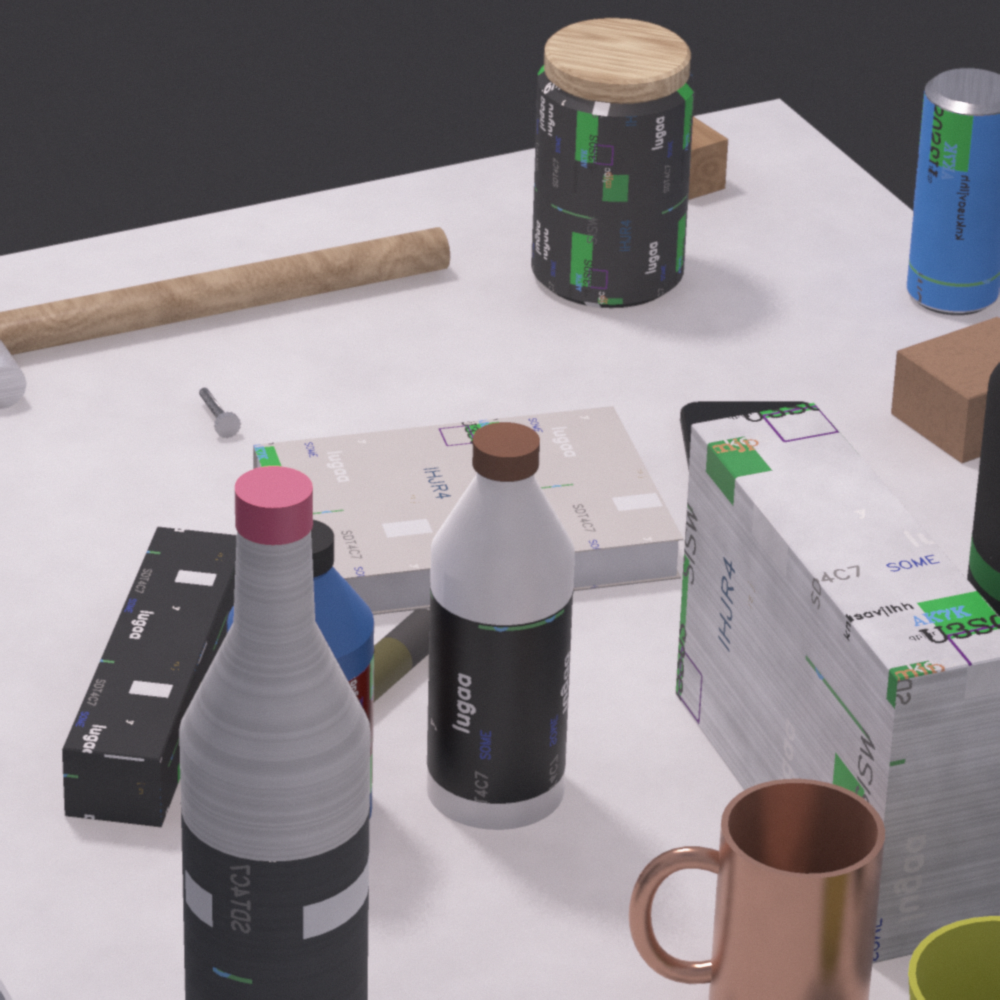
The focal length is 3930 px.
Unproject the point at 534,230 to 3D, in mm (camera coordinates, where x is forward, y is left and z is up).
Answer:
(2243, -20, 154)

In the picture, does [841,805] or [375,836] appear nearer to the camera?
[841,805]

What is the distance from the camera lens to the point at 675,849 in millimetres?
1664

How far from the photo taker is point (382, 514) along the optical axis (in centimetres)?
200.3

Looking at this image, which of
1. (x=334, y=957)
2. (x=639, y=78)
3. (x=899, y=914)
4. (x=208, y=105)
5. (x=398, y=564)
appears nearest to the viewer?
(x=334, y=957)

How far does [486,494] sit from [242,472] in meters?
0.356

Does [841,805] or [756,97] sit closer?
[841,805]

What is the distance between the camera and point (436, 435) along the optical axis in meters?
2.069

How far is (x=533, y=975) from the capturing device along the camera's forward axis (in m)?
1.733

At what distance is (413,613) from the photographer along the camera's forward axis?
1.936 metres

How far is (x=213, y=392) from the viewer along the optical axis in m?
2.148

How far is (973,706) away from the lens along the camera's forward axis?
1.686 meters

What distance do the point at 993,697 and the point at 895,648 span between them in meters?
0.048

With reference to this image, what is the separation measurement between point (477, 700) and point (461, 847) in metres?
0.074

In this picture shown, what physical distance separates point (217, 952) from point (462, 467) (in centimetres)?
50.7

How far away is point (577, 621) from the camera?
1.969 meters

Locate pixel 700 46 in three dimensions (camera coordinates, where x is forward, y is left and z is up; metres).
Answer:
(4.632, -0.236, 0.534)

